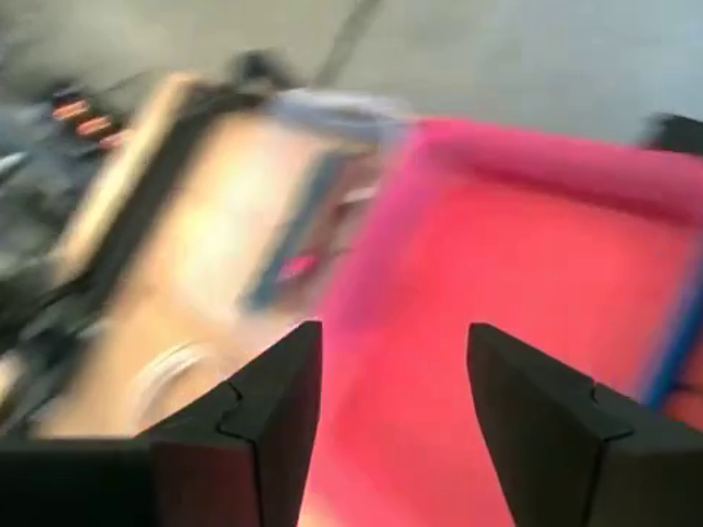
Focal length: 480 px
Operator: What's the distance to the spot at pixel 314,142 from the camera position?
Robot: 47.7 cm.
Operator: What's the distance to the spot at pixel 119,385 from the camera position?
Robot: 50.9 cm.
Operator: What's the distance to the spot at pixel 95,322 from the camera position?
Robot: 57.0 cm.
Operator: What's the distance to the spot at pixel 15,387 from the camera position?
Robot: 57.5 cm.
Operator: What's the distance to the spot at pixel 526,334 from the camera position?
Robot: 30.4 cm.
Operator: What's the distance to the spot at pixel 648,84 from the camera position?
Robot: 120.6 cm.
